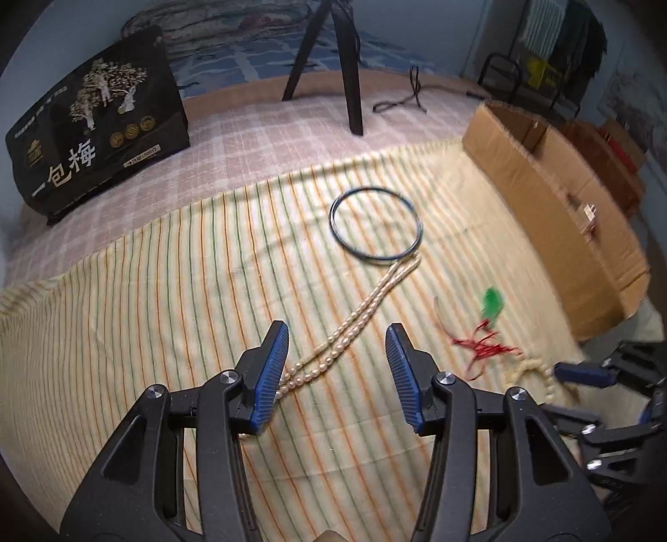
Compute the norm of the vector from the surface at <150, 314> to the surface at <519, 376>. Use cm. Around 25.3 centimeters, point to point.
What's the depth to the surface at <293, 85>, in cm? Its depth is about 27.7 centimeters.
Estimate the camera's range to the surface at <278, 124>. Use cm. Maybe 25.4 centimeters.
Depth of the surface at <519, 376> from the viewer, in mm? About 130 millimeters from the camera.
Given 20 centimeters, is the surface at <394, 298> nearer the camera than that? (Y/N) Y.
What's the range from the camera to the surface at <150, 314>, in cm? Maybe 13.5 centimeters.
